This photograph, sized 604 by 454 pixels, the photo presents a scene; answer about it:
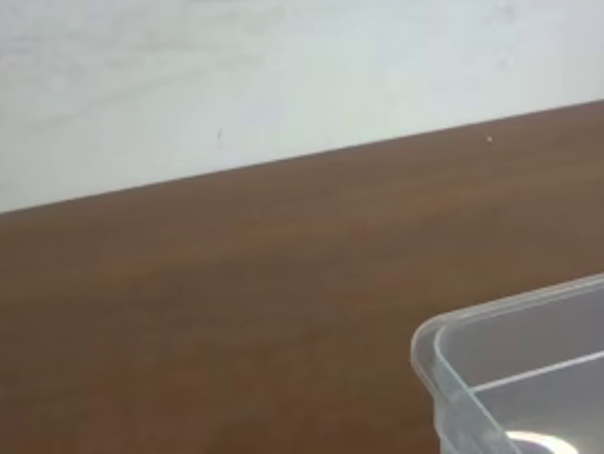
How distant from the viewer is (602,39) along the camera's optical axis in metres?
0.712

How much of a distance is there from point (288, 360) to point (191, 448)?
0.081 metres

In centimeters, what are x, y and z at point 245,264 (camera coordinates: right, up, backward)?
(-4.0, -2.6, -50.1)

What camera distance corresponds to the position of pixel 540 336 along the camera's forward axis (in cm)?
27.1

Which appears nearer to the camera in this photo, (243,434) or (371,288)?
(243,434)

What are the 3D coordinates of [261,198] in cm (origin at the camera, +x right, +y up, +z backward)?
(-3.4, 2.2, -59.2)

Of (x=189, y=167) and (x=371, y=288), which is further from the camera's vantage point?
(x=189, y=167)

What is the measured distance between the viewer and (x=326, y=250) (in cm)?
51.0

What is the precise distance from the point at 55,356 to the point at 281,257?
0.169 metres

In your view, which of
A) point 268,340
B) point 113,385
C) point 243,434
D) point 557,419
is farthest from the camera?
point 268,340

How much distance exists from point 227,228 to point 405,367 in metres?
0.208

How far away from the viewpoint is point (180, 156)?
0.632 m

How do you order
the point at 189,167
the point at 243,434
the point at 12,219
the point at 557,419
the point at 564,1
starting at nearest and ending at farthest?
the point at 557,419, the point at 243,434, the point at 12,219, the point at 189,167, the point at 564,1

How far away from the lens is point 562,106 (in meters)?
0.729

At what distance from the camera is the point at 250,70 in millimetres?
620

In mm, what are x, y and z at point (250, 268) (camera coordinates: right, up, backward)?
(-36, -29, -494)

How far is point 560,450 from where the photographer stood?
0.302 m

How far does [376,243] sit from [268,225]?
8.5 cm

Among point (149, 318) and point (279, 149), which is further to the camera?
point (279, 149)

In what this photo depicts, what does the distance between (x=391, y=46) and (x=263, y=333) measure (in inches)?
12.92

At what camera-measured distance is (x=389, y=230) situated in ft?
1.745

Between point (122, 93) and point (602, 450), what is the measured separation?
0.443 metres

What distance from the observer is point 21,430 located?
0.360 meters
